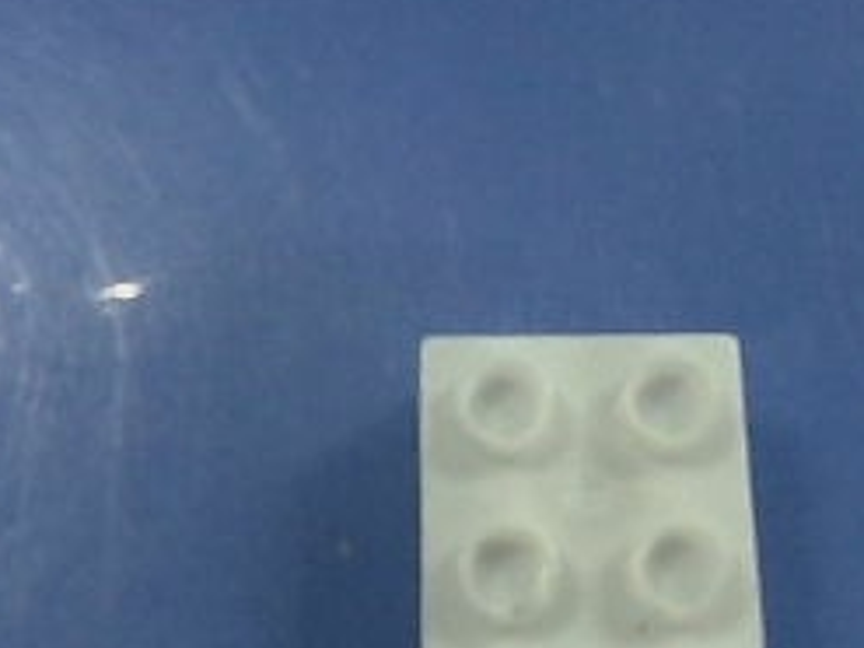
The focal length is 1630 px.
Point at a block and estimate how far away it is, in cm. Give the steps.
Position in the image: (585, 499)
Opposite edges: (425, 500), (750, 500)
Size in pixels = 750 - 425 = 325 px
Actual size ~ 3.1 cm
Distance from the camera = focal length * actual size / size in pixels = 1630 * 3.1 / 325 = 15.5 cm
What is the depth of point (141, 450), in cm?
17.8
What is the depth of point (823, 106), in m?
0.195
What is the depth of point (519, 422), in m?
0.157
